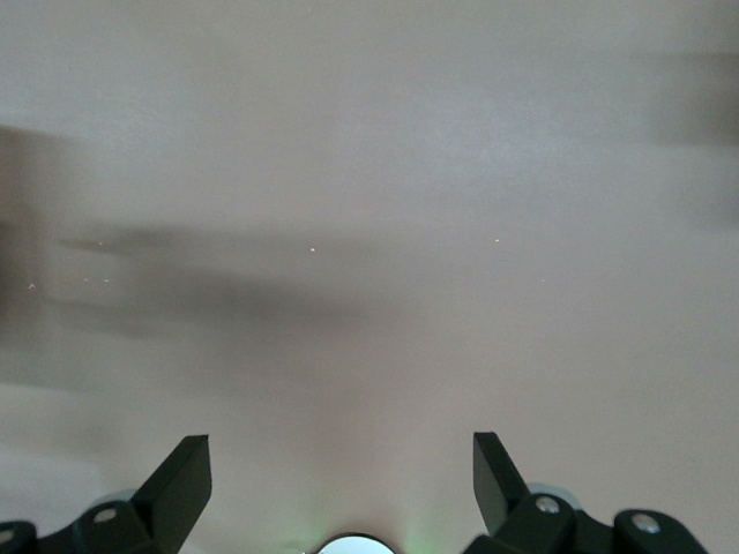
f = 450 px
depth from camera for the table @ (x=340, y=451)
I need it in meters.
0.682

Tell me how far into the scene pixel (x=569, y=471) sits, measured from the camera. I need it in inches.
25.6

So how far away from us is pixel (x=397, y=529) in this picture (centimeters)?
70.2

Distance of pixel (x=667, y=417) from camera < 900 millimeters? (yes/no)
yes

